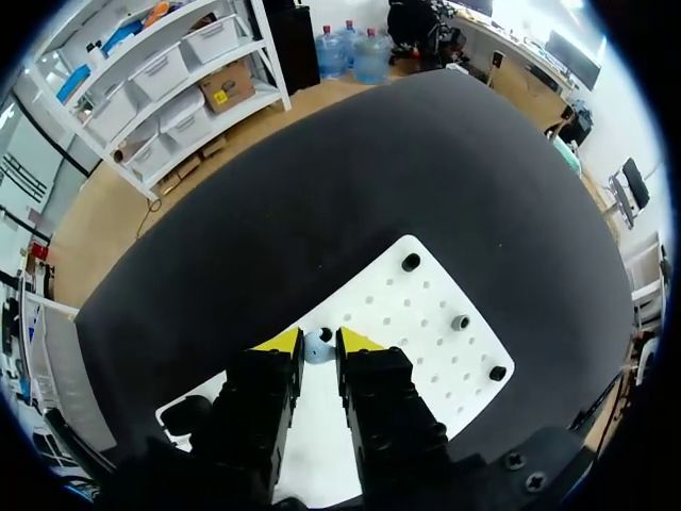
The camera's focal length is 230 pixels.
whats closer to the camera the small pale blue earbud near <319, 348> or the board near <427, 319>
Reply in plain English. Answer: Should be the small pale blue earbud.
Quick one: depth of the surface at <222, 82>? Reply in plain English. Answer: 99.6 centimeters.
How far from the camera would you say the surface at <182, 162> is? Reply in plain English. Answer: The camera is 122.6 centimeters from the surface at <182, 162>.
